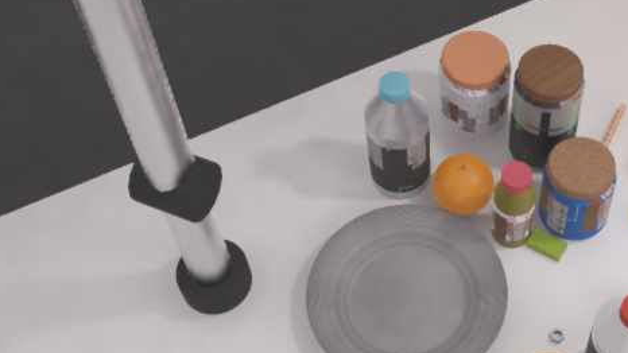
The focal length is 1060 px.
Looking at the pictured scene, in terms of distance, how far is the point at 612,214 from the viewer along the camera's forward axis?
1.10 metres

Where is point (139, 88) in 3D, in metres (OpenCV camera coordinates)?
(-0.128, -0.065, 0.799)

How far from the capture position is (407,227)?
1.11 meters

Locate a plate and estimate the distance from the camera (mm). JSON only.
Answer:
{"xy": [406, 295], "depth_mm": 1075}

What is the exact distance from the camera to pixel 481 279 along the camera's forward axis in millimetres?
1066

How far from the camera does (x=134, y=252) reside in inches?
44.94

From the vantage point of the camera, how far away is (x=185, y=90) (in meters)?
1.43

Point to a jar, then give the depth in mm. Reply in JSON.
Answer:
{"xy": [577, 189], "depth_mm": 1012}

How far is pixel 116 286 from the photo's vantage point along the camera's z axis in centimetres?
112.3

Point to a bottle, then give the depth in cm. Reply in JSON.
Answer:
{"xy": [398, 138], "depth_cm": 104.1}

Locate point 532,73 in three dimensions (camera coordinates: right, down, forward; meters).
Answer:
(0.217, -0.102, 1.035)

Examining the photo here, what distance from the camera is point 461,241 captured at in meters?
1.09

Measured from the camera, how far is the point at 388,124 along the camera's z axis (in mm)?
1036
